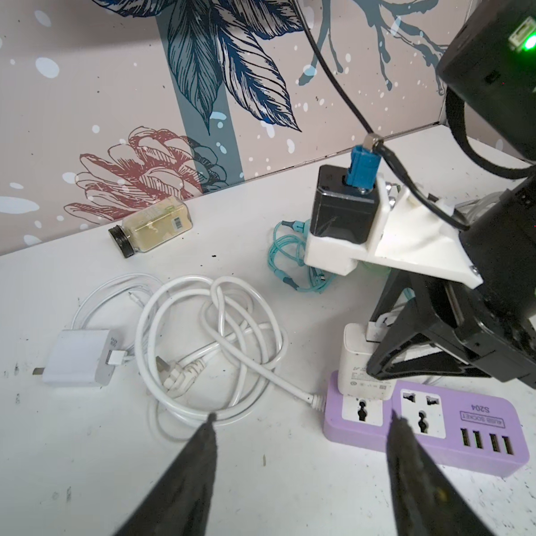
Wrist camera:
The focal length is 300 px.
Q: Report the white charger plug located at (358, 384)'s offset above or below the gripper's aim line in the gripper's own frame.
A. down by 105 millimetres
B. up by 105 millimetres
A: A
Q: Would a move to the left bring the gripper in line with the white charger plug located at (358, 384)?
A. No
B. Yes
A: A
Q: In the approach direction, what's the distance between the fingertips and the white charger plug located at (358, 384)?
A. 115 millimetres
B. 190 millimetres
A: A
